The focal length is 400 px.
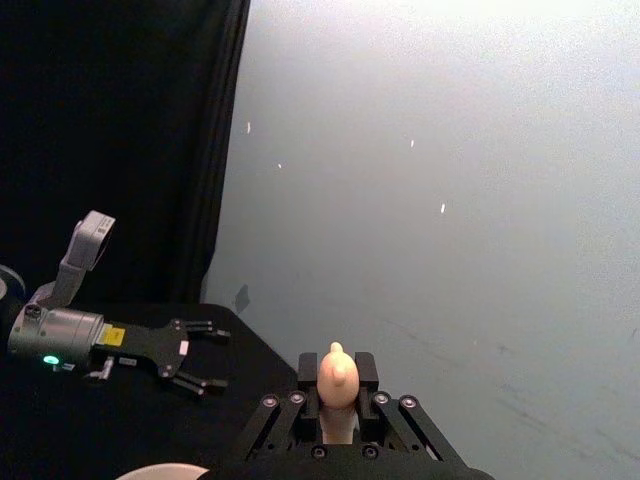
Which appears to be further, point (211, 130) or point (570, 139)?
point (211, 130)

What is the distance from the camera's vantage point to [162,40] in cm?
93.6

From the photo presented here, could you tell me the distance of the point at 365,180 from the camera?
2.116ft

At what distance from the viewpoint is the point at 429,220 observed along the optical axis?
1.782ft

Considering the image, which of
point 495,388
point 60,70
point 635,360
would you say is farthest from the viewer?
point 60,70

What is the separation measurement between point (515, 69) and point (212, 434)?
59.6 centimetres

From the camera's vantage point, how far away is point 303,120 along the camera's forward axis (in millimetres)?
797

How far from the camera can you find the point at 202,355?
0.72 m

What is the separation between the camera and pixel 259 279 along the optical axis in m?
0.88

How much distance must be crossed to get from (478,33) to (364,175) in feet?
0.83

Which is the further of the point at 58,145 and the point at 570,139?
the point at 58,145

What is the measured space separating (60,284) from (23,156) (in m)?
0.62

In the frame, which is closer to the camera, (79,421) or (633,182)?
(633,182)

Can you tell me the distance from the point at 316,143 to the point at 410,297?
0.36 m

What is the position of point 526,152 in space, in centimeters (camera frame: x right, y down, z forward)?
(23.8, -10.0, 44.6)

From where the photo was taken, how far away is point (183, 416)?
540 millimetres

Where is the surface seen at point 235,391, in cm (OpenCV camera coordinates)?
(-13.2, 24.3, 63.1)

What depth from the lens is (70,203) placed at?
0.89m

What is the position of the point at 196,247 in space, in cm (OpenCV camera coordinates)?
(-32.6, 1.9, 105.9)

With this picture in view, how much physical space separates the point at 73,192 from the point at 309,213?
0.56 meters

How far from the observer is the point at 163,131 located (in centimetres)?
98.3

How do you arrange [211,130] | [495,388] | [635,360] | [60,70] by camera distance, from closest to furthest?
[635,360] → [495,388] → [60,70] → [211,130]

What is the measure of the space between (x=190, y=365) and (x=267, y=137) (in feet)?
1.69
